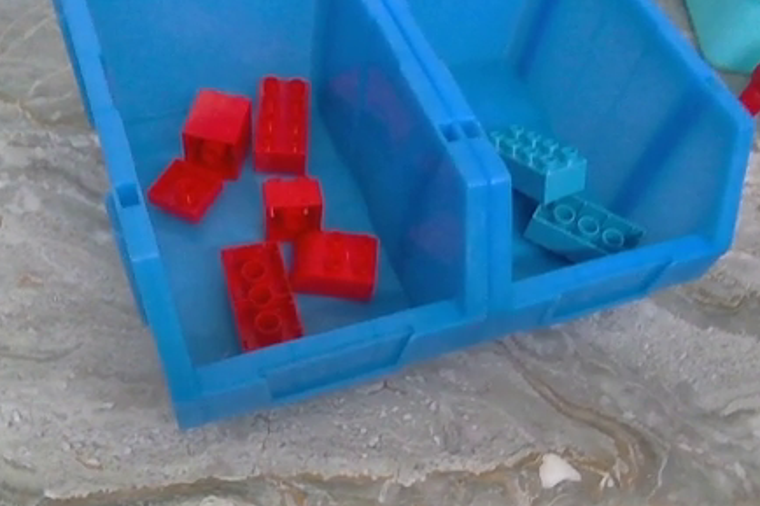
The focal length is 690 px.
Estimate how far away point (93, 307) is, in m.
0.37
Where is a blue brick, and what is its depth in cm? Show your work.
Pixel: (548, 168)
Edge pixels: (522, 192), (548, 137)
Apparent size = sqrt((548 - 522)**2 + (192 - 137)**2) = 61 px
Physical size ~ 3.8 cm
Distance = focal length * physical size / apparent size = 690 * 3.8 / 61 = 43.0 cm
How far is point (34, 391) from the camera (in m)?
0.34
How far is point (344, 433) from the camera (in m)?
0.35
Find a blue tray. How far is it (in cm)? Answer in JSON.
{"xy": [323, 14], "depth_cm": 40.1}
